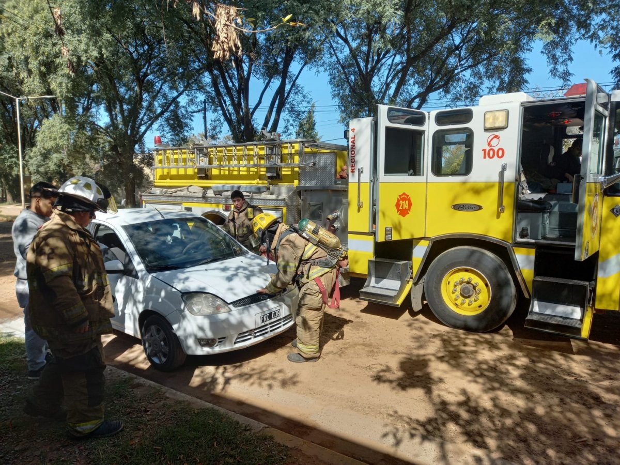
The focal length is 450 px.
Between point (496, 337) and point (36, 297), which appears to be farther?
point (496, 337)

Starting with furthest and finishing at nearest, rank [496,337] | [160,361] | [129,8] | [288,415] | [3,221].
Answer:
[3,221] → [129,8] → [496,337] → [160,361] → [288,415]

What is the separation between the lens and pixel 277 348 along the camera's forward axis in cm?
540

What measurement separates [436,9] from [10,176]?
36.2 meters

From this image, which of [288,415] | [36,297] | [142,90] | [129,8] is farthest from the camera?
[142,90]

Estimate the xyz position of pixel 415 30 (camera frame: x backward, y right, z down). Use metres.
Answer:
(-14.00, 3.29, -6.29)

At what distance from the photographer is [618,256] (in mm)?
4984

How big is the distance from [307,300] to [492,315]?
2507 mm

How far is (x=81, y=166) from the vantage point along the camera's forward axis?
20.7 m

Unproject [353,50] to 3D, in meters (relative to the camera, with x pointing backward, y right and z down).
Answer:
(-14.75, 1.42, -5.96)

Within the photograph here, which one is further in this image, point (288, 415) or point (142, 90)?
point (142, 90)

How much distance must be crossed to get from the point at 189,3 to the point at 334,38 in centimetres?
1024

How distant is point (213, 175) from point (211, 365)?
563 centimetres

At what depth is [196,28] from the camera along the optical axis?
14961mm

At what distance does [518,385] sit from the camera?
445 centimetres

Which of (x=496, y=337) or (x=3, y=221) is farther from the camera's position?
(x=3, y=221)

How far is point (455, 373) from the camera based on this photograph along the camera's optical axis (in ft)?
15.5

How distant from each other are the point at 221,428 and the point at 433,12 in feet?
44.6

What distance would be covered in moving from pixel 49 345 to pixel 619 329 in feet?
21.9

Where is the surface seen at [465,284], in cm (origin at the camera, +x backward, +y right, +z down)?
(-589, 204, 68)

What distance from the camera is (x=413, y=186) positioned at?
616cm

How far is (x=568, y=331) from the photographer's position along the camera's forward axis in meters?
4.93

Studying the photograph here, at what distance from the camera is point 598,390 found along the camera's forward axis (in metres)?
4.32
